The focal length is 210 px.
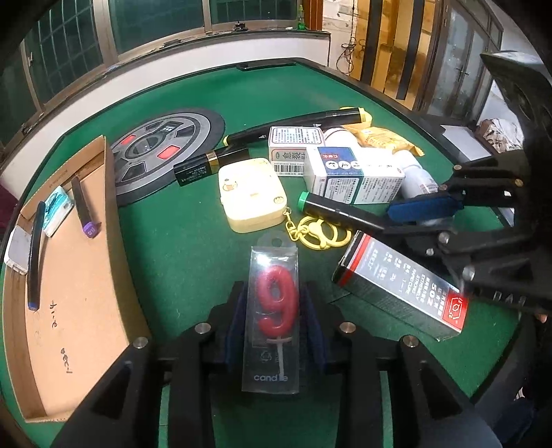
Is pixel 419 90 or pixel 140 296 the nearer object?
pixel 140 296

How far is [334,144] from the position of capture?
16.7 centimetres

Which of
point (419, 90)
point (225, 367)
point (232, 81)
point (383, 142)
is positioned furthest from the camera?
point (419, 90)

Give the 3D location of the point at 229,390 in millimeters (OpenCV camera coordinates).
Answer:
(-26, 88, 92)

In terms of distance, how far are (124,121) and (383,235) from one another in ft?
1.573

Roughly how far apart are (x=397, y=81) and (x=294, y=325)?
1656mm

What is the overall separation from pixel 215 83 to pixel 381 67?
1302 mm

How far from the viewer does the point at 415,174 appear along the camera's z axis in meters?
0.144

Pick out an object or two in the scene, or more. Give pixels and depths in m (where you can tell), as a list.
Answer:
- cardboard box [79, 275]
- candle pack [271, 320]: 0.104 m

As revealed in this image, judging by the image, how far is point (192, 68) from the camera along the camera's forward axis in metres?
0.869

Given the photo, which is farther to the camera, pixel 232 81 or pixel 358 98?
pixel 232 81

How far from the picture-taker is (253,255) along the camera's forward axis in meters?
0.127

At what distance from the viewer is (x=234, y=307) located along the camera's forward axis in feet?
0.302

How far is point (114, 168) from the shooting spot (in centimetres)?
20.7

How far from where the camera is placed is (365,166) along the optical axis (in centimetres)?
14.0

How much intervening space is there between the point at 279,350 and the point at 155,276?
9.9 cm

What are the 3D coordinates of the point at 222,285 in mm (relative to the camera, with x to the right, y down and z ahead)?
(-33, 34, 128)

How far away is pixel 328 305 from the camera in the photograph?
0.307 ft
